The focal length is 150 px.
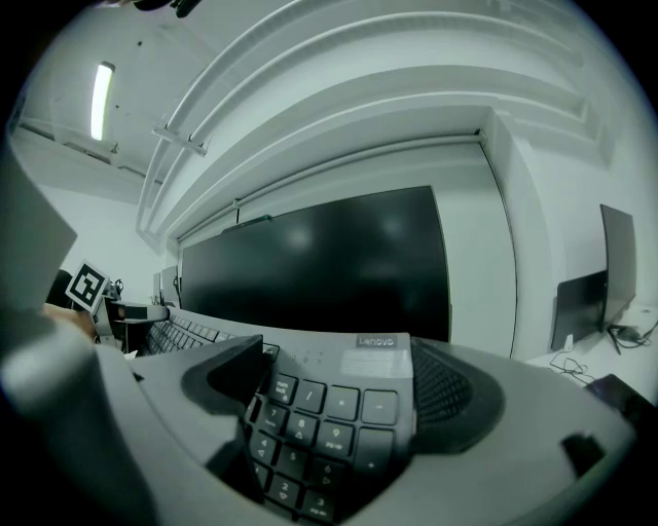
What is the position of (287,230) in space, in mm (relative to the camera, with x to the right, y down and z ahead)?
(-61, -42, 208)

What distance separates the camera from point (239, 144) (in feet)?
2.76

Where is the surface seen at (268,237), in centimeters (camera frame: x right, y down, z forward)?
(-9.2, -3.4, 21.8)

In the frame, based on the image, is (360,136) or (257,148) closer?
(360,136)

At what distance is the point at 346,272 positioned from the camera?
17.2 centimetres

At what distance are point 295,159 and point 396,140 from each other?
59.4 cm

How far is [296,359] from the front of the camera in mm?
82

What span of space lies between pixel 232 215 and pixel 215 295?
4.252 ft

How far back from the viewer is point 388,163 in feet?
2.43

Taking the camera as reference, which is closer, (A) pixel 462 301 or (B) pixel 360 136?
(A) pixel 462 301

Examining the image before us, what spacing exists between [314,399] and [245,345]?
0.04 m

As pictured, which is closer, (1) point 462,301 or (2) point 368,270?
(2) point 368,270

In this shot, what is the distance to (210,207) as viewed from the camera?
1.25m

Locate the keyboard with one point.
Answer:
(329, 416)

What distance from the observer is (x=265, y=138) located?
83.0 centimetres

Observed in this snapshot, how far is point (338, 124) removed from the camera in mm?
628

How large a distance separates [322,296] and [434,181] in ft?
2.71

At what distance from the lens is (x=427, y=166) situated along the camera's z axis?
2.158 ft
